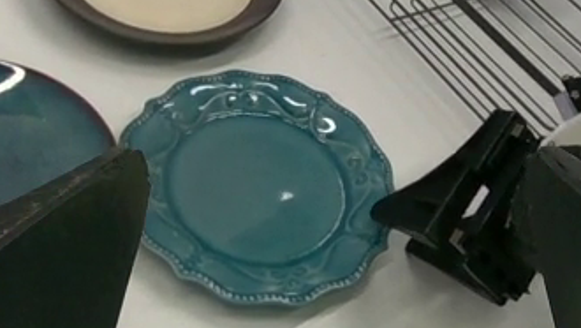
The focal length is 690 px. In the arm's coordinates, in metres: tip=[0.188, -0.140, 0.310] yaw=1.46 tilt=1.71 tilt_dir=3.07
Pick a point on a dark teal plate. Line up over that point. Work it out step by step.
Dark teal plate: at (270, 175)
Going straight down, the gripper lands: below the image
Gap right in the image: about 0.029 m
Gap up in the image: about 0.233 m
Image right, in the arm's axes = (cos(yaw), sin(yaw)) = (cos(1.46), sin(1.46)) = (0.111, 0.994)
Image up, in the arm's axes = (-sin(yaw), cos(yaw)) = (-0.994, 0.111)
Move = gap right * image right + gap up * image up = 0.029 * (0.111, 0.994) + 0.233 * (-0.994, 0.111) = (-0.228, 0.055) m
Target = tip + move = (0.188, -0.140) + (-0.228, 0.055) = (-0.040, -0.085) m
Distance to move = sqrt((-0.228)^2 + 0.055^2) = 0.235 m
Already lined up (within 0.02 m)? 0.235 >= 0.02, so no
